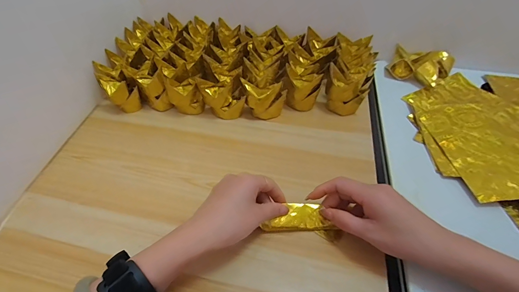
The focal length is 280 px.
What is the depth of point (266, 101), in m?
0.43
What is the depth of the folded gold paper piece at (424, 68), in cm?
50.7
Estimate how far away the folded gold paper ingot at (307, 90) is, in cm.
46.1
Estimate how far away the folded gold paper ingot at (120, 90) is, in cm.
47.7
